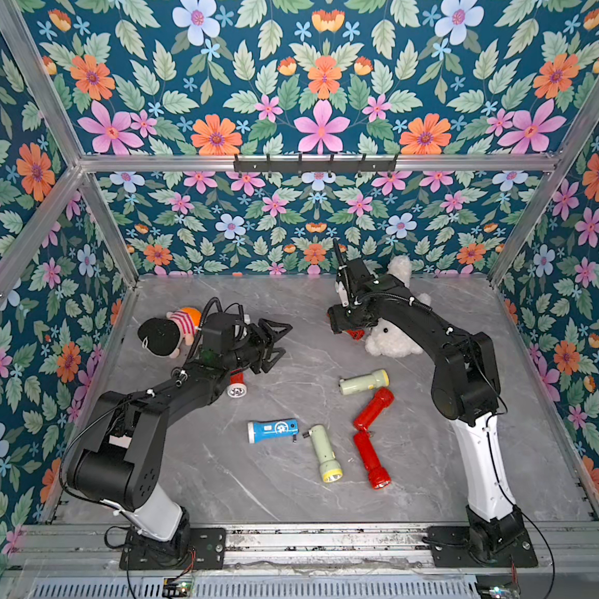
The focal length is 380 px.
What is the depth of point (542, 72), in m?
0.808
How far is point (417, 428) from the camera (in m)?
0.915
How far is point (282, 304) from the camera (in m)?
1.162
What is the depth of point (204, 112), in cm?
86.4
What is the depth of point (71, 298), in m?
0.960
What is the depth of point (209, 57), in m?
0.777
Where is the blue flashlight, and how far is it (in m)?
(255, 430), 0.862 m
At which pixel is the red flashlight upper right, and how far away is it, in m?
(383, 398), 0.926 m
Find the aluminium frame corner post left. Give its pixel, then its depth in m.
(11, 16), 0.708 m
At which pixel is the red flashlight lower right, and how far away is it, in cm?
(379, 477), 80.6 cm
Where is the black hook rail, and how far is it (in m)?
(269, 168), 0.937 m
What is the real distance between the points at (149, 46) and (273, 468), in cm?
92.1
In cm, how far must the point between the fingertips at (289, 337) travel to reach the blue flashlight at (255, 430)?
22.4
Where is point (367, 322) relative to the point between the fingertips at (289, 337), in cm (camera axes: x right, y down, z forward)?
18.8, -3.5, 3.7
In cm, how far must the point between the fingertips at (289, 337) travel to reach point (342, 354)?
21.4
